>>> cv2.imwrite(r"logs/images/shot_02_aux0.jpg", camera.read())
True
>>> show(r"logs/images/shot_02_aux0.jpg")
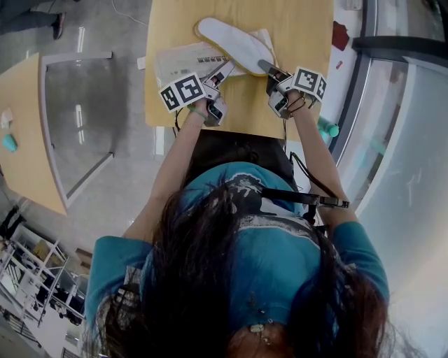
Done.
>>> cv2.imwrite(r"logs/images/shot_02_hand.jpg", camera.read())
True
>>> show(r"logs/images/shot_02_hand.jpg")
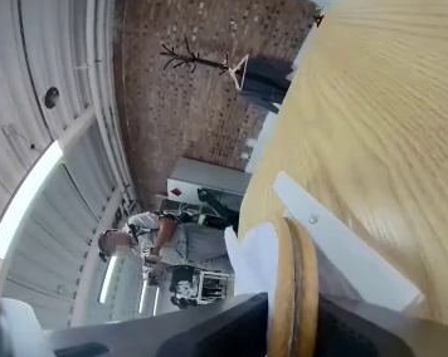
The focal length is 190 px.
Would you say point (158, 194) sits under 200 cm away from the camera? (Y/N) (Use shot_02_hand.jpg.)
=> N
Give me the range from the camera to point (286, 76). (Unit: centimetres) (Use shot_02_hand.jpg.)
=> 202 cm
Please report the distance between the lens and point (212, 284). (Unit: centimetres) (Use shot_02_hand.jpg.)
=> 437 cm
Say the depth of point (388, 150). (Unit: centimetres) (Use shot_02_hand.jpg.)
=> 7 cm
